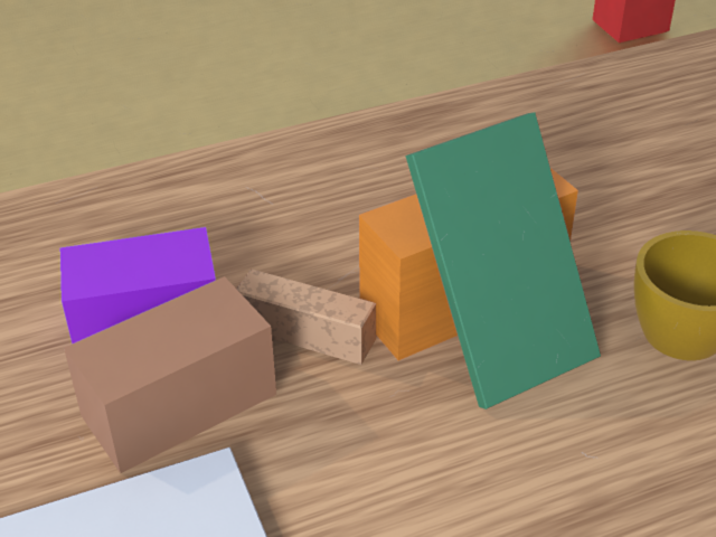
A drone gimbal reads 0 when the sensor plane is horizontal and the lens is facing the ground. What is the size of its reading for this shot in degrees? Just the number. 49
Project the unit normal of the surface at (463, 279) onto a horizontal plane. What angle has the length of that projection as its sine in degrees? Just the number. 56
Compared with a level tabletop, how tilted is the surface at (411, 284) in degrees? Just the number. 90
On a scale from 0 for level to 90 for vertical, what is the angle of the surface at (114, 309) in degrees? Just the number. 90
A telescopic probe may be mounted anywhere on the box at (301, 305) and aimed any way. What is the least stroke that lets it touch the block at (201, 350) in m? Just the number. 0.01
